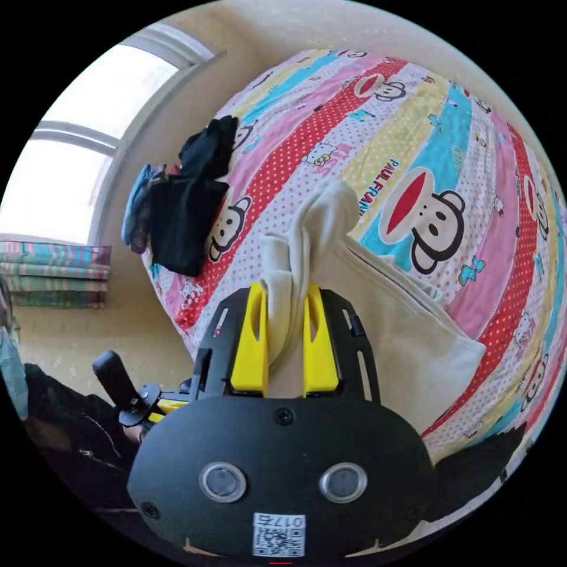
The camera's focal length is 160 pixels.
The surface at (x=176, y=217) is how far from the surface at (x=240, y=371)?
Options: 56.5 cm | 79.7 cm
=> 56.5 cm
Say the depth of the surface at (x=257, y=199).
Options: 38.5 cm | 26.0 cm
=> 38.5 cm
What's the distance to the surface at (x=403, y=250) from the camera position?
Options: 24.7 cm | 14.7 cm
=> 24.7 cm
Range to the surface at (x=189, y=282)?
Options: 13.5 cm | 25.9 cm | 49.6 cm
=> 49.6 cm
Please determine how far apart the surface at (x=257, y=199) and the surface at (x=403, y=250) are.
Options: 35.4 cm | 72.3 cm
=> 35.4 cm
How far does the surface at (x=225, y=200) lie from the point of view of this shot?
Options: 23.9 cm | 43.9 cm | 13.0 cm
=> 43.9 cm
